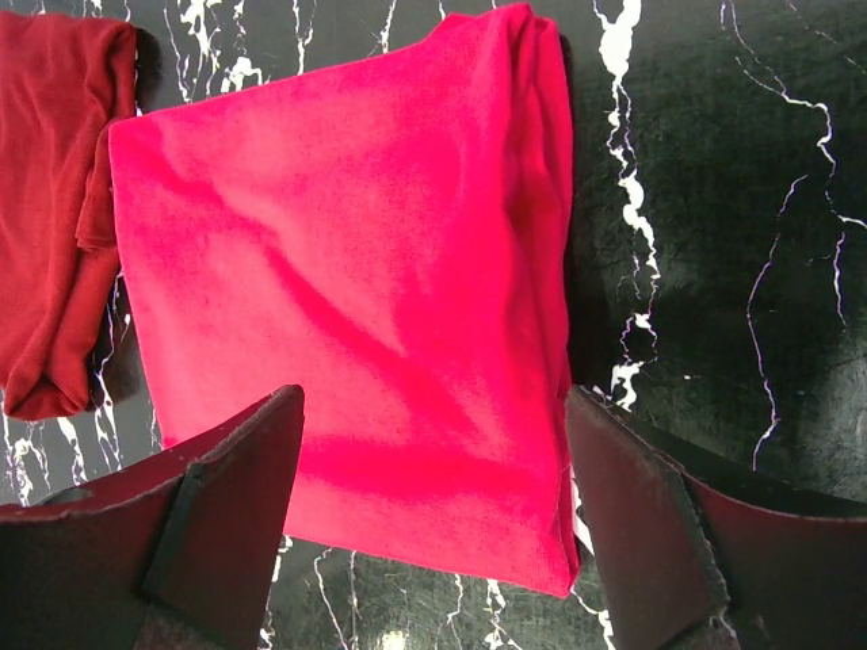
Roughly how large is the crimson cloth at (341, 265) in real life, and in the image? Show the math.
Real span ≈ 20.1 cm
Opposite edges: (339, 66), (345, 545)
Span in the image = √((345 − 339)² + (545 − 66)²) = 479 px
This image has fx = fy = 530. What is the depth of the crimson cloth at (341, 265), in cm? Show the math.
Distance = focal length × real span / span in the image = 530 × 20.1 / 479 = 22.2 cm
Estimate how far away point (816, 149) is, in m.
0.157
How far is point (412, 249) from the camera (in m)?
0.196
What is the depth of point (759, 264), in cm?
16.6
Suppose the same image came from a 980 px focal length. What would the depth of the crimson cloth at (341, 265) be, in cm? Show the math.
Distance = focal length × real span / span in the image = 980 × 20.1 / 479 = 41.1 cm
